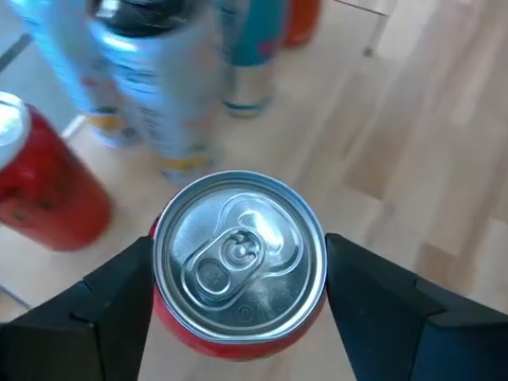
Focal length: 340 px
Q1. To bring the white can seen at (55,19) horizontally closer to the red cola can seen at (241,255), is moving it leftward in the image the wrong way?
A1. yes

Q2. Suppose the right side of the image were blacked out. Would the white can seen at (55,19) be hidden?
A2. no

